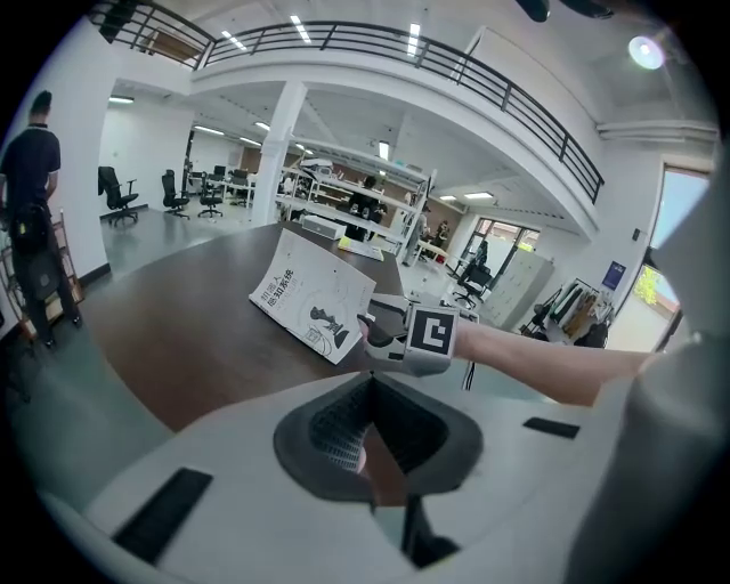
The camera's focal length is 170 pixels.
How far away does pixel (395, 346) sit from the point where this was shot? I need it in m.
Pixel (395, 346) sits about 0.229 m away.

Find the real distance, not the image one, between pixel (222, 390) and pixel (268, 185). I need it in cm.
Approximately 269.3 cm.

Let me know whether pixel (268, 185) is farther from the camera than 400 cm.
Nope.

